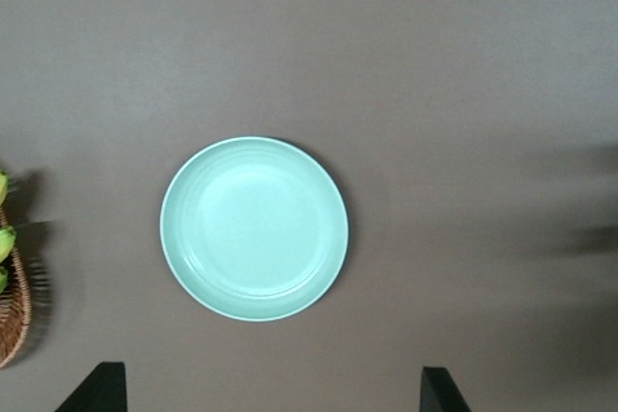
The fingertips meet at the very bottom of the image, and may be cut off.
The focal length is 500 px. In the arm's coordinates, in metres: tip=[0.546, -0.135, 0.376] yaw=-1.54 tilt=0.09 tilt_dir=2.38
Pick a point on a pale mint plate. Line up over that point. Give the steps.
Pale mint plate: at (254, 216)
Spot straight below the gripper: (318, 211)
Offset right in the picture ≈ -0.069 m
Offset up in the picture ≈ -0.006 m
Picture right, in the arm's axes = (cos(yaw), sin(yaw)) = (cos(-1.54), sin(-1.54)) = (0.031, -1.000)
Picture up, in the arm's axes = (-sin(yaw), cos(yaw)) = (1.000, 0.031)
Move = offset right * picture right + offset up * picture up = -0.069 * (0.031, -1.000) + (-0.006) * (1.000, 0.031) = (-0.008, 0.069) m
Target = tip + move = (0.546, -0.135) + (-0.008, 0.069) = (0.538, -0.066) m
Length of the move = sqrt((-0.008)^2 + 0.069^2) = 0.069 m
Lined up before the move (within 0.02 m)? 0.069 >= 0.02, so no
